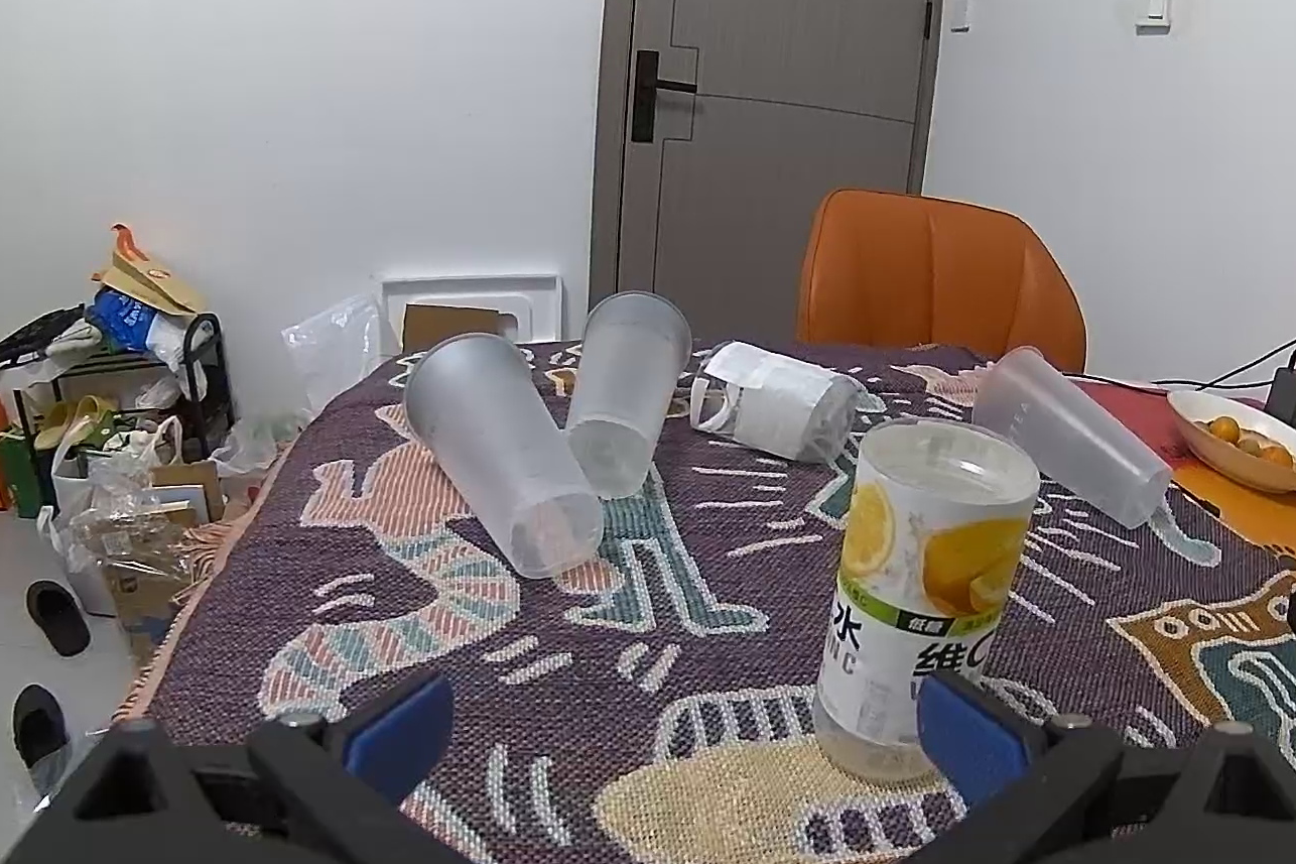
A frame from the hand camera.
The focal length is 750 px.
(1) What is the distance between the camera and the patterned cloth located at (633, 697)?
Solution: Depth: 0.310 meters.
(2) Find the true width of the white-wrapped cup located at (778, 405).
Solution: I'd say 0.066 meters.
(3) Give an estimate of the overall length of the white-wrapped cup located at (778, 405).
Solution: 0.110 meters end to end.
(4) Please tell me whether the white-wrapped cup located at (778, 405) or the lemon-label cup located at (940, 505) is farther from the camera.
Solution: It would be the white-wrapped cup.
